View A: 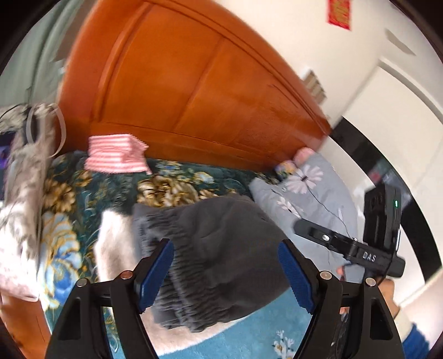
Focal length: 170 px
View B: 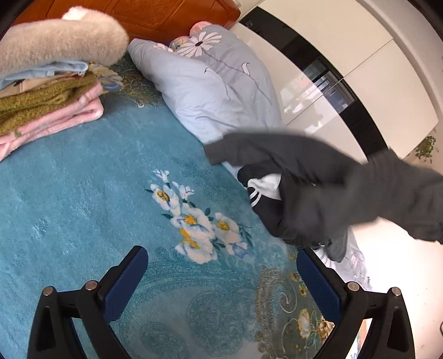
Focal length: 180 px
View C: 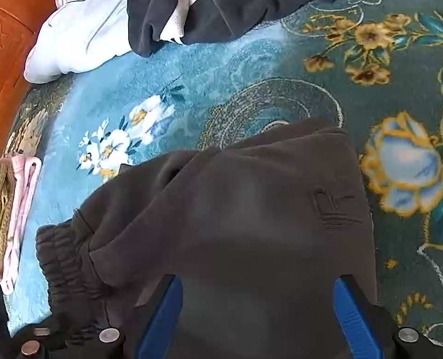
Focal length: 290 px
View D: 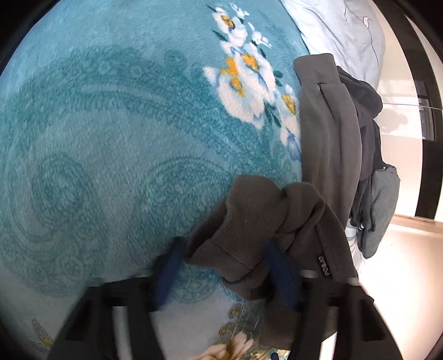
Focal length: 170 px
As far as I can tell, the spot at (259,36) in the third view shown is 309 millimetres from the camera.
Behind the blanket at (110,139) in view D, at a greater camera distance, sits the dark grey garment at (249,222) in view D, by 34 millimetres.
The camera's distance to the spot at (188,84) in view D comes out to 104 millimetres.
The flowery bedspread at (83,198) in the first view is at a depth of 324 millimetres.
